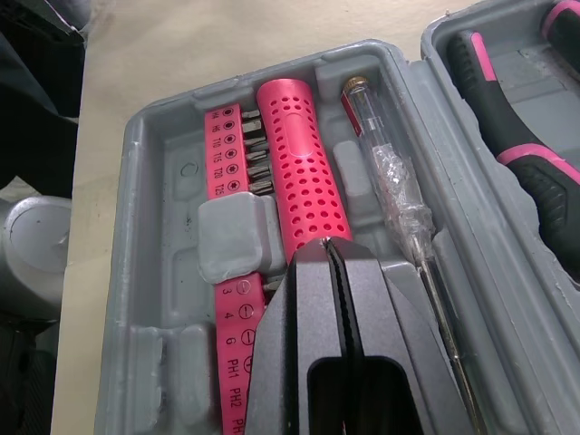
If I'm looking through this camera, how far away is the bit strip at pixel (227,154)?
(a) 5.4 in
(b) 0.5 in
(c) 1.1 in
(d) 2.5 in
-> (a) 5.4 in
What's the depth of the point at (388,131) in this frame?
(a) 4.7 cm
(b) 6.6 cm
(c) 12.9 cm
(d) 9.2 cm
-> (c) 12.9 cm
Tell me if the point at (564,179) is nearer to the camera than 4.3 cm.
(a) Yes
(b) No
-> (b) No
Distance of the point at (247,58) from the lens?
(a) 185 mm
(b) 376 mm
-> (a) 185 mm
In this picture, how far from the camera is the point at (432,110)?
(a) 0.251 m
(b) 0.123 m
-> (b) 0.123 m
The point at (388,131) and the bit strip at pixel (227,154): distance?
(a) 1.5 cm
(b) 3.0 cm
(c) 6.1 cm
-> (c) 6.1 cm
